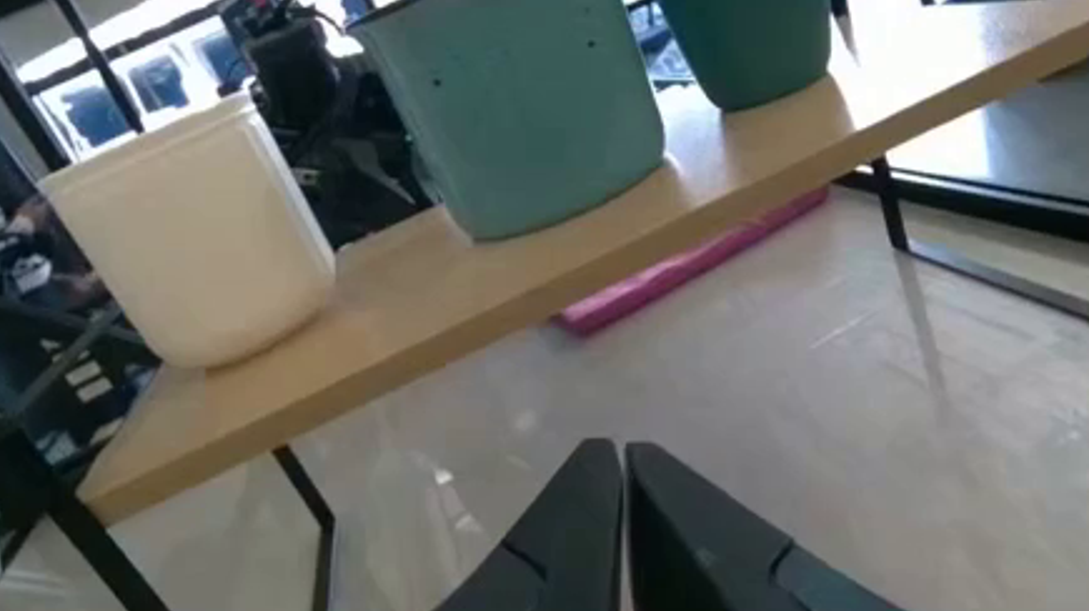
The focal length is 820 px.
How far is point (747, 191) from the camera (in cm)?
26.8
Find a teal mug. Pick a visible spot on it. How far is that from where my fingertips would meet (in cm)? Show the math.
Where the fingertips would meet: at (644, 480), depth ≈ 10.9 cm
Teal mug: at (506, 58), depth ≈ 28.6 cm
Forward = object depth - fingertip depth = 28.6 - 10.9 = 17.7 cm
Right of the fingertips ≈ -3.1 cm
Down from the fingertips ≈ -11.8 cm
Total distance = sqrt(forward^2 + right^2 + down^2) = sqrt(17.7^2 + (-3.1)^2 + (-11.8)^2) = 21.5 cm
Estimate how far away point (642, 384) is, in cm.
48.8
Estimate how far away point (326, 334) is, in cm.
31.4
